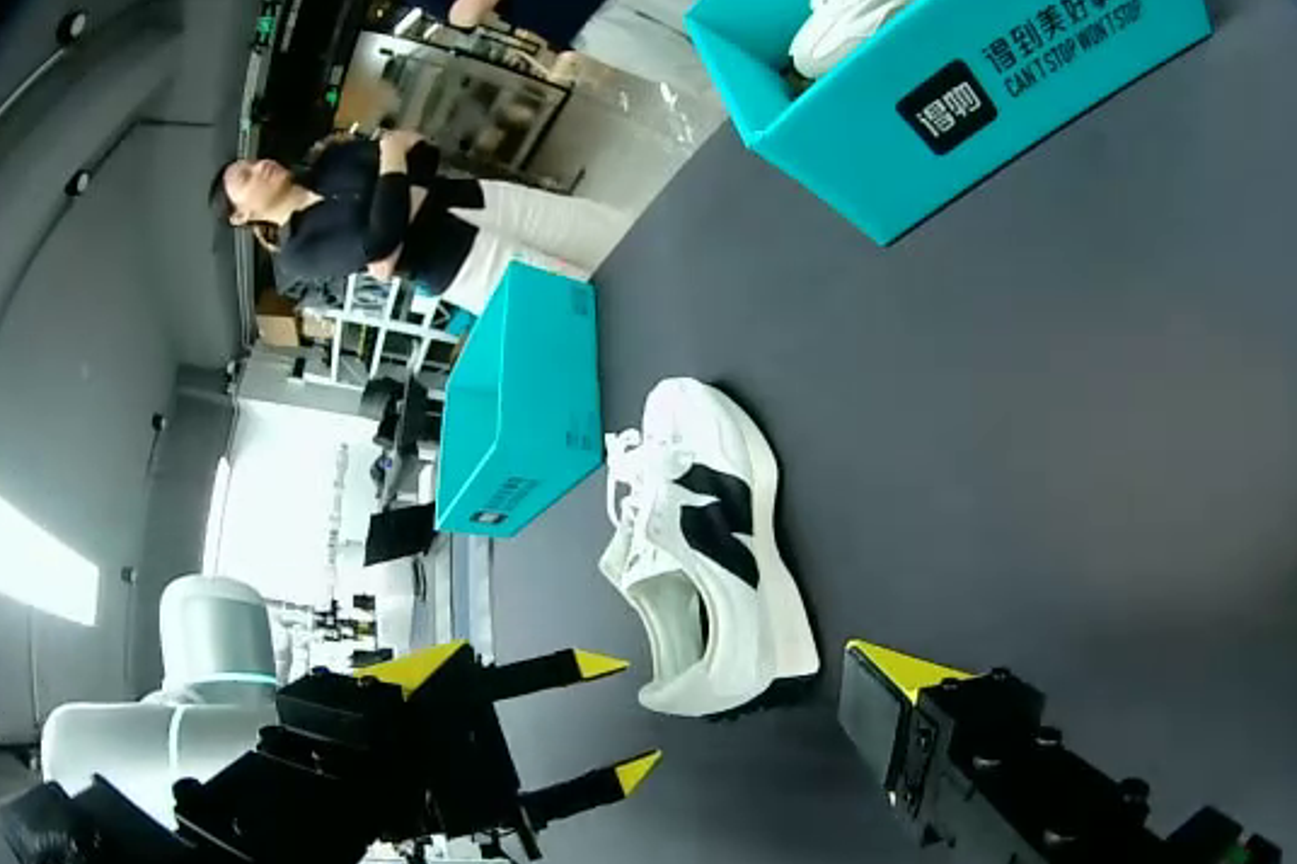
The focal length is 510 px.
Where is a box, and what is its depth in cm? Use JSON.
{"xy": [523, 402], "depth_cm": 59.6}
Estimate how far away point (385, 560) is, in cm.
153.0
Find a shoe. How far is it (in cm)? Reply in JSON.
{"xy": [702, 475], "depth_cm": 38.1}
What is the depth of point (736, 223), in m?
0.480
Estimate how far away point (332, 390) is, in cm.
423.7
